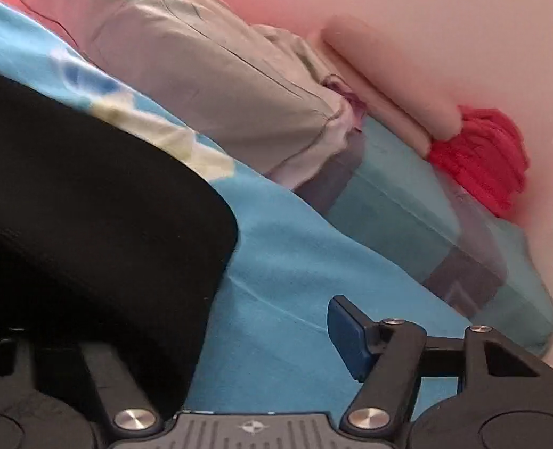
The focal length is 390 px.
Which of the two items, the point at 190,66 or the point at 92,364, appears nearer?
the point at 92,364

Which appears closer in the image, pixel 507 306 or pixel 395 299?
pixel 395 299

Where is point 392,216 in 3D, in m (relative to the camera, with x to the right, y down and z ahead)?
(0.228, -0.015, 0.758)

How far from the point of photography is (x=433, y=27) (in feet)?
3.597

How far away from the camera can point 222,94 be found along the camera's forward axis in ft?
2.351

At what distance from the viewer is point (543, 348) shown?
2.474 feet

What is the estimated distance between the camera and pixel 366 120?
938mm

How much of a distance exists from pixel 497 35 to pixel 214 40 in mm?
935

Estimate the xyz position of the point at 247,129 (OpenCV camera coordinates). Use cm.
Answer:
(-5.4, -17.9, 73.4)

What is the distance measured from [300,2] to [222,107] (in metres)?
0.712

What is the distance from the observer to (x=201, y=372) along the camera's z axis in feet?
0.516

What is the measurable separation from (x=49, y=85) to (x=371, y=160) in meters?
0.609

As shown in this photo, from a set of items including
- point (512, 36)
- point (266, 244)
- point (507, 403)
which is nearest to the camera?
point (507, 403)

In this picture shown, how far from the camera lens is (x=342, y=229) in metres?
0.781

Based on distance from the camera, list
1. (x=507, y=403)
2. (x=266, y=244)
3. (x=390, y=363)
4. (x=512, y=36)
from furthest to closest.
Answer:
(x=512, y=36)
(x=266, y=244)
(x=390, y=363)
(x=507, y=403)

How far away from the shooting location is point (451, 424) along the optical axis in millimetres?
55

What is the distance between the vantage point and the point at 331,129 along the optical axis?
2.410 feet

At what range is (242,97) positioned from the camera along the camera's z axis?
71.6cm

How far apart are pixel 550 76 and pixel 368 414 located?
4.640 feet

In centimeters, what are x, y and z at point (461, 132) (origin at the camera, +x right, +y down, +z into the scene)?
(56.7, -27.4, 109.6)

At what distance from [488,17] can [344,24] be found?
1.689ft

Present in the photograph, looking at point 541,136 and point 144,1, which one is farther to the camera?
point 541,136

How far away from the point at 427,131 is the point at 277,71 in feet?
1.708
